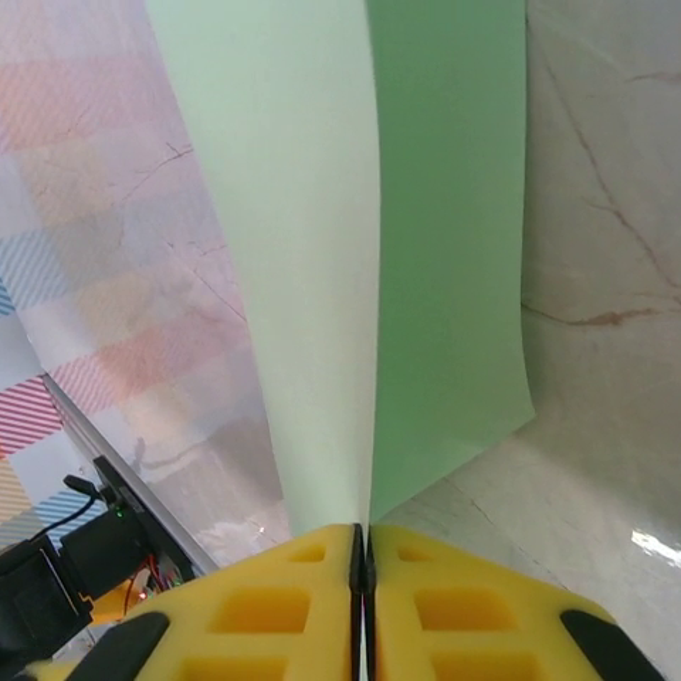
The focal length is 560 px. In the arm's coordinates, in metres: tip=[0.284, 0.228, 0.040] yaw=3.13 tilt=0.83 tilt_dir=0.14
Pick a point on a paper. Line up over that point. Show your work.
Paper: pixel (444, 241)
Spot straight below the gripper: (437, 491)
Error right in the image ≈ -0.005 m
Error up in the image ≈ 0.048 m
Image right, in the arm's axes = (cos(yaw), sin(yaw)) = (cos(3.13), sin(3.13)) = (-1.000, 0.012)
Image up, in the arm's axes = (-sin(yaw), cos(yaw)) = (-0.012, -1.000)
Move = error right × image right + error up × image up = -0.005 × (-1.000, 0.012) + 0.048 × (-0.012, -1.000) = (0.004, -0.048) m
Target = tip + move = (0.284, 0.228) + (0.004, -0.048) = (0.288, 0.180) m
Length of the move = √(0.004² + (-0.048)²) = 0.048 m
Lined up to begin with (within 0.02 m)? 0.048 ≥ 0.02, so no
